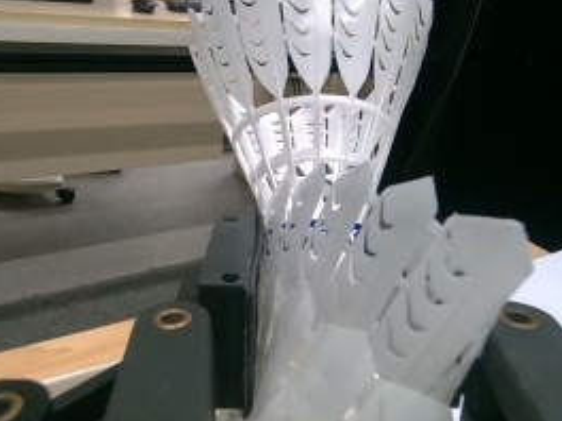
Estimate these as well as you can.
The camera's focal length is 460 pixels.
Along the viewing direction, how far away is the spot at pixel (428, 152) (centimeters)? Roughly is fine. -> 144 cm.
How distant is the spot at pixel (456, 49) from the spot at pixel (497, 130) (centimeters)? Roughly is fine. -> 32 cm.
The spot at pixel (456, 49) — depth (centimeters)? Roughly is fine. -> 131 cm.
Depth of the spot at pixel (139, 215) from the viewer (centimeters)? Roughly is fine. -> 169 cm.
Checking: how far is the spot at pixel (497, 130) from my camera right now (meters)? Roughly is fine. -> 1.47 m.
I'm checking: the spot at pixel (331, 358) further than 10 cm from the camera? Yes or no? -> No.
